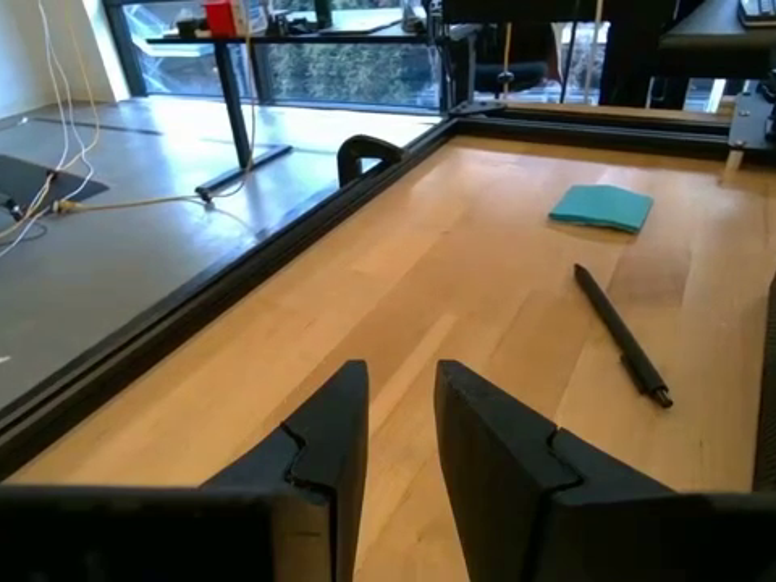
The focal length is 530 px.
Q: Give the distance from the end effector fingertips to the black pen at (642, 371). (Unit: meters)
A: About 0.25 meters from the black pen at (642, 371).
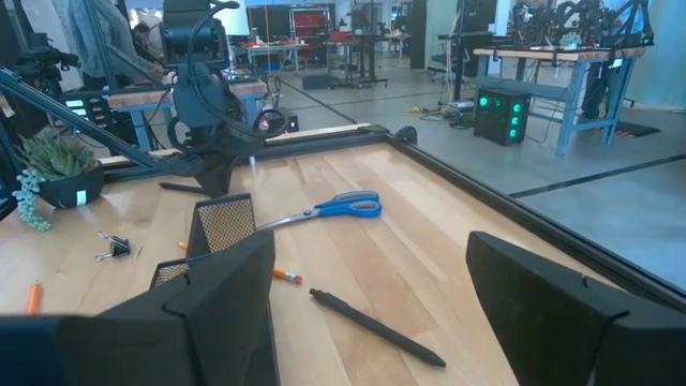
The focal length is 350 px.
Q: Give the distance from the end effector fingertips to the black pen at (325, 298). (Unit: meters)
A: About 0.26 meters from the black pen at (325, 298).
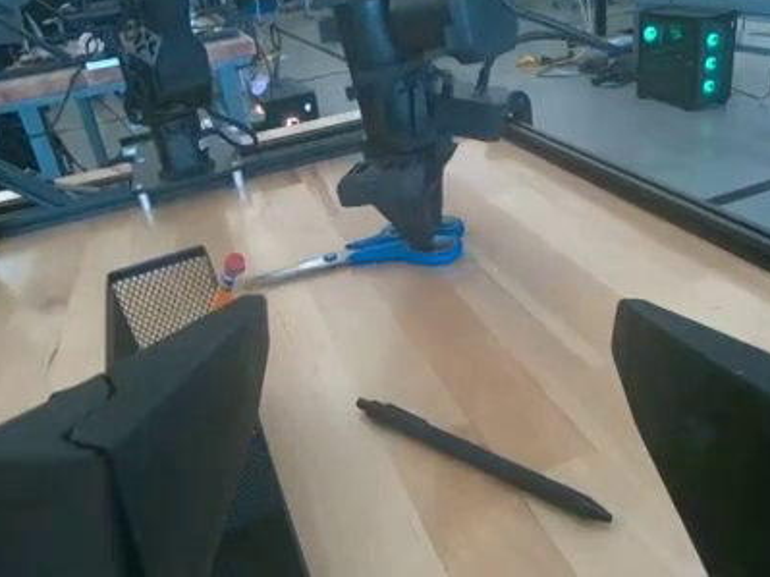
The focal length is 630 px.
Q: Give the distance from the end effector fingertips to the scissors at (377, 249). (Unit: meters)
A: About 0.41 meters from the scissors at (377, 249).
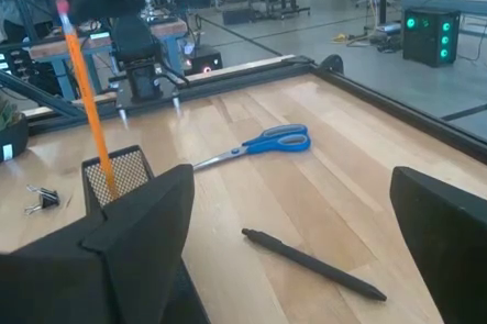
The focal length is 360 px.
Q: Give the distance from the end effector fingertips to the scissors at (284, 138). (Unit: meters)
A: About 0.41 meters from the scissors at (284, 138).
